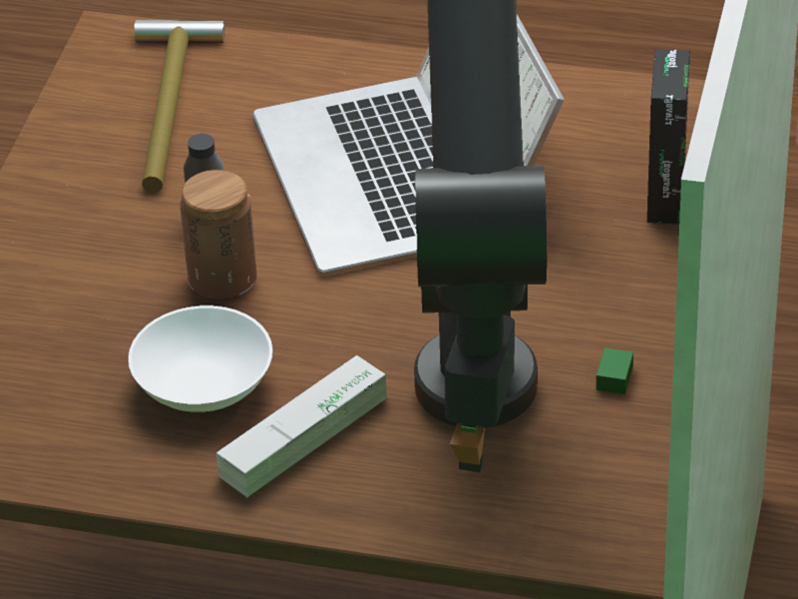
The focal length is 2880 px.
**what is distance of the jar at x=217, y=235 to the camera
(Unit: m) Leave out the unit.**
3.16

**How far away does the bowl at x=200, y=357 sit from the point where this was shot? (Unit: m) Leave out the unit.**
3.15

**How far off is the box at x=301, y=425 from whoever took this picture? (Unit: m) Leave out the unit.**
3.02

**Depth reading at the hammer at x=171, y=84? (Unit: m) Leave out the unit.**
3.49

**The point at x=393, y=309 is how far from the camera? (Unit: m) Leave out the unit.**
3.21

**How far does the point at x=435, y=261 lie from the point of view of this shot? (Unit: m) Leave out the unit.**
2.42

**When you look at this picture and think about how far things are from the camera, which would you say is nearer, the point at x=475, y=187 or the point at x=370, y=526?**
point at x=475, y=187

